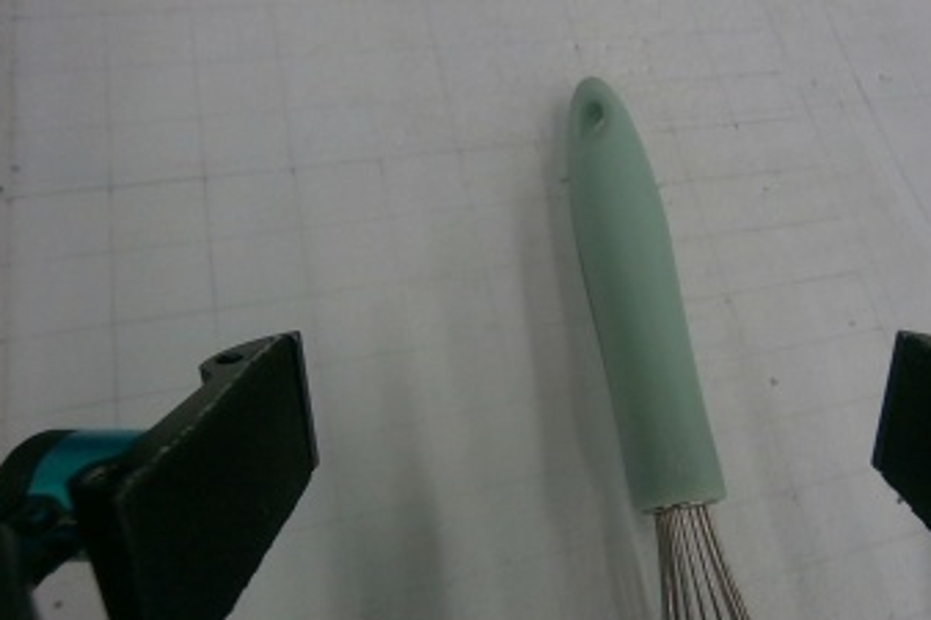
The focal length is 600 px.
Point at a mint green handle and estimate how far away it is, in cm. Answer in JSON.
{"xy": [615, 202], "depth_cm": 15.7}
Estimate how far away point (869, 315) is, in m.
0.186
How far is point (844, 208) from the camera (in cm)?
19.8
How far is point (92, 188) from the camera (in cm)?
15.8
